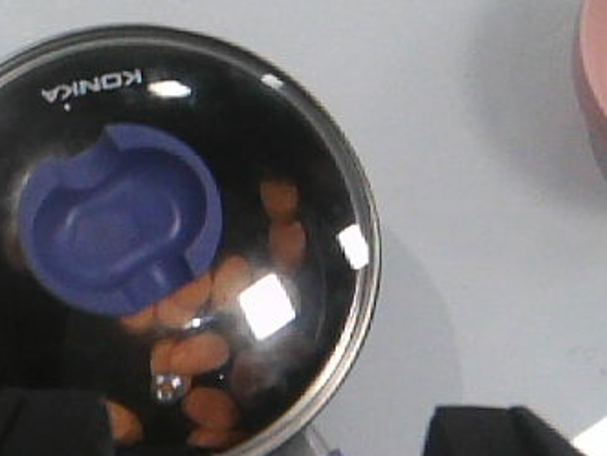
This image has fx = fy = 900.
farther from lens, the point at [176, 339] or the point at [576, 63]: the point at [576, 63]
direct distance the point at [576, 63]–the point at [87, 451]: 13 inches
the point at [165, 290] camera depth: 10 inches
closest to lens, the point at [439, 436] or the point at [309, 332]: the point at [439, 436]
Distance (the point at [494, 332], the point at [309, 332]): 5 inches
